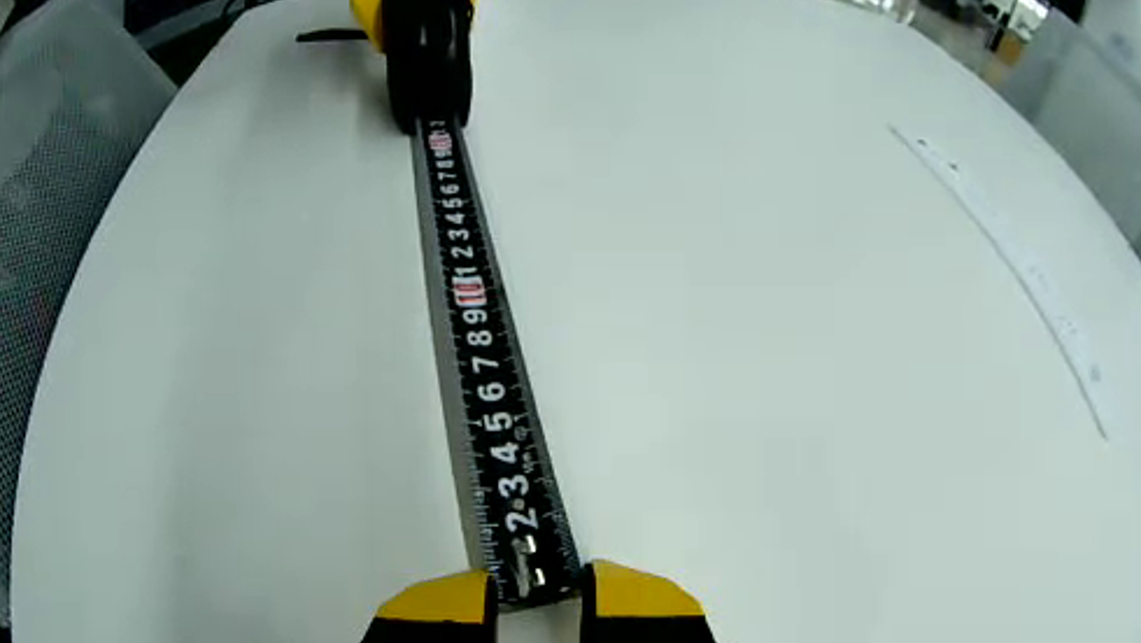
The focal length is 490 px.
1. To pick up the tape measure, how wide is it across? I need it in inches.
1.0 inches
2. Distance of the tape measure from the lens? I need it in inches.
5.5 inches
